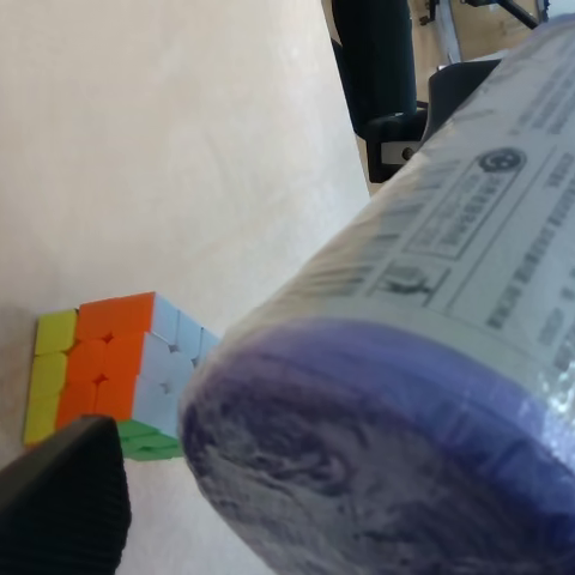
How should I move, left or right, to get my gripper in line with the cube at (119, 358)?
Left

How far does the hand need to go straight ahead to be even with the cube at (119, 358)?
Around 6.0 in

